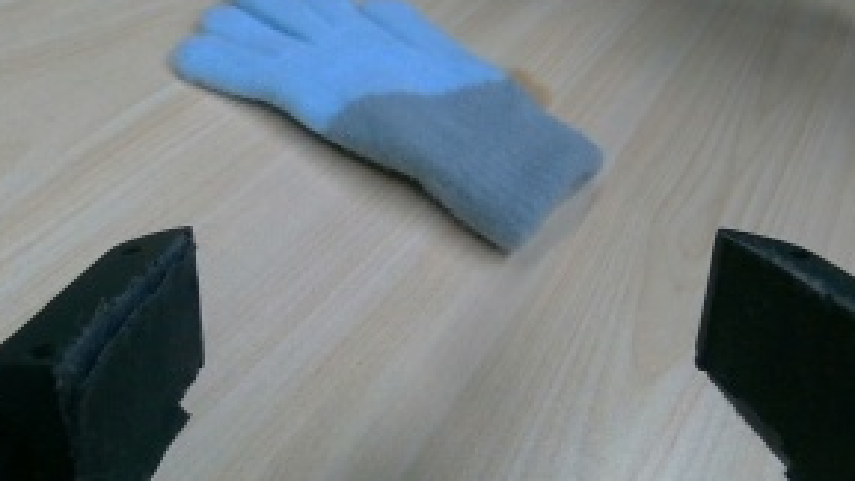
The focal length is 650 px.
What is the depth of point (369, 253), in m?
0.17
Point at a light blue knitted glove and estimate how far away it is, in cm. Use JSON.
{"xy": [348, 63], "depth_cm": 20.7}
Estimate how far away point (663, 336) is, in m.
0.18
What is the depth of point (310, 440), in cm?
14.0
